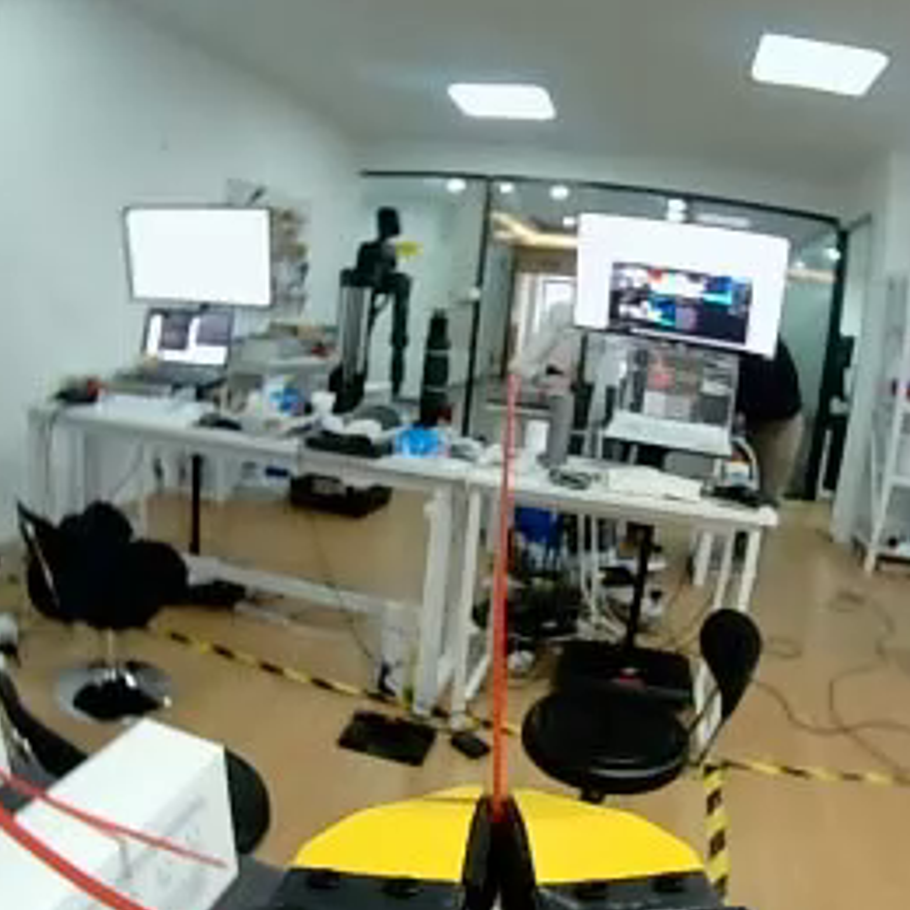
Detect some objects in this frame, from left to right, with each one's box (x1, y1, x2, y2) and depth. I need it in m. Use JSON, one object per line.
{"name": "black office chair", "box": [21, 504, 189, 721], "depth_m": 1.678}
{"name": "white computer monitor", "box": [122, 206, 273, 308], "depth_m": 2.366}
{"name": "white computer monitor", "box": [144, 308, 234, 368], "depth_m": 2.480}
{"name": "white desk", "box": [448, 458, 780, 710], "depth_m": 1.796}
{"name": "black office chair", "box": [522, 609, 763, 802], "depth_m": 1.324}
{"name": "white computer monitor", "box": [574, 214, 791, 357], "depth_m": 2.039}

